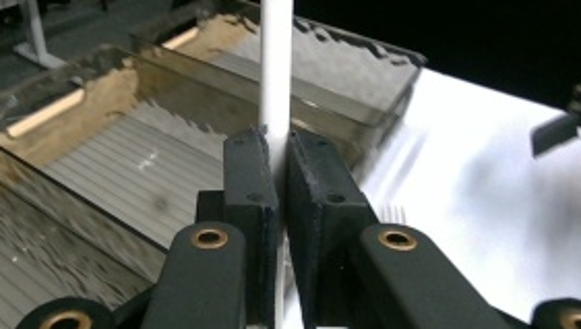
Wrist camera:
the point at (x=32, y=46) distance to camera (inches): 66.3
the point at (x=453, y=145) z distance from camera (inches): 19.0
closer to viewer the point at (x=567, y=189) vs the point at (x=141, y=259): point at (x=141, y=259)
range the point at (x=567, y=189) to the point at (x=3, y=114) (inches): 19.9
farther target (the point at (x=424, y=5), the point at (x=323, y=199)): point at (x=424, y=5)
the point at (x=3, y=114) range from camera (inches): 13.0
